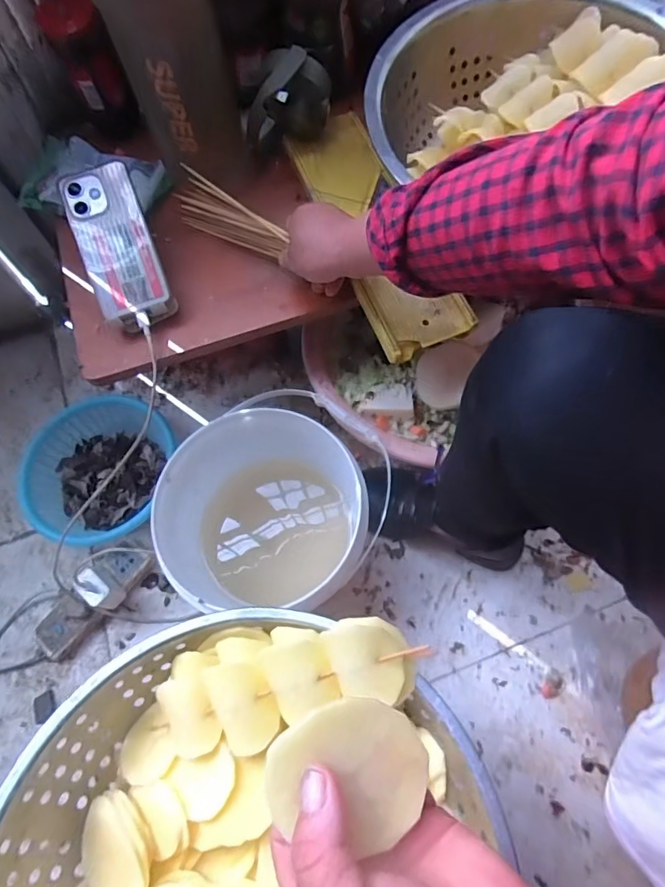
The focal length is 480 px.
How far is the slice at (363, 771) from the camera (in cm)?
21.6
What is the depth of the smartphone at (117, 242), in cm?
52.4
